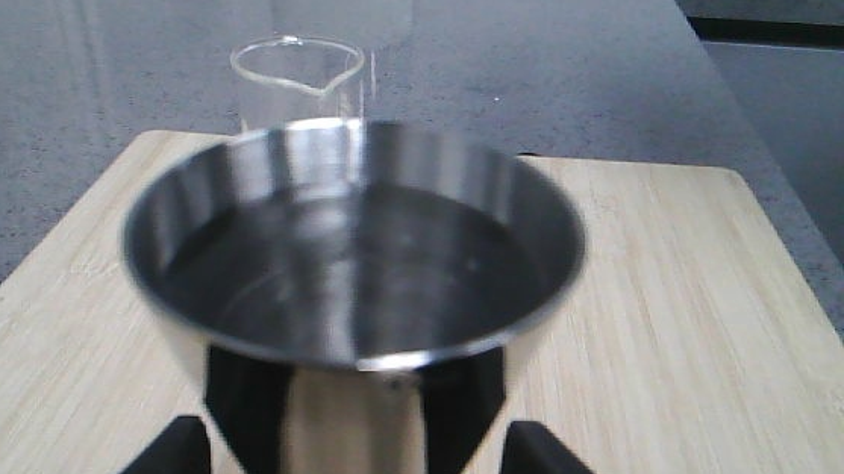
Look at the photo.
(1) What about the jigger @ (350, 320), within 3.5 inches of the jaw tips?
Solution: Yes.
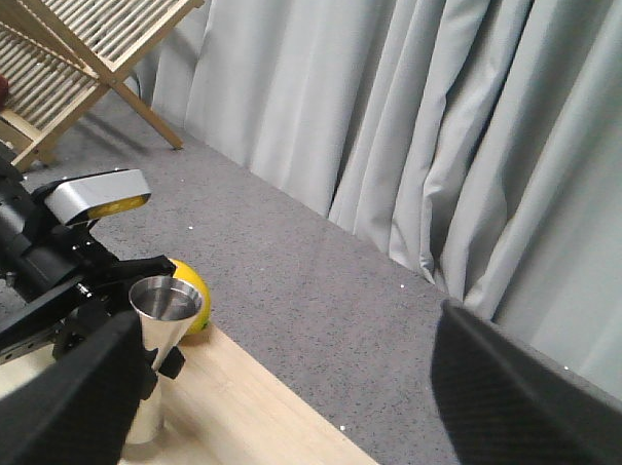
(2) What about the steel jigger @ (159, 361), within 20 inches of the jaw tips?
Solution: Yes.
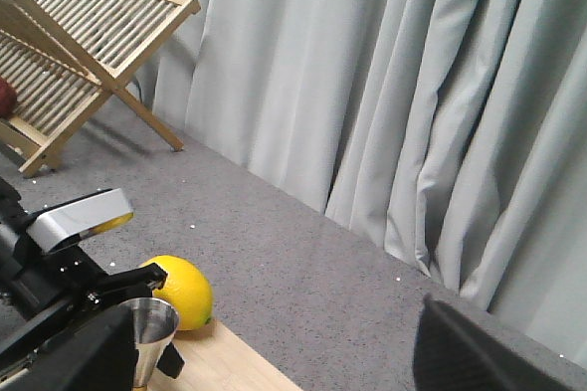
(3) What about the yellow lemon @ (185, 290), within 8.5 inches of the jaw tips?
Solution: No.
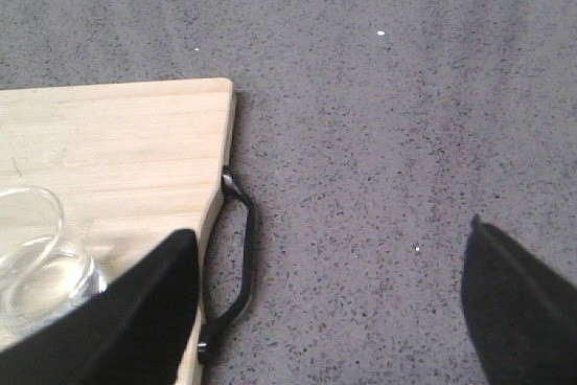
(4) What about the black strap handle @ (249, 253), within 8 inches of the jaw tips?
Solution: Yes.
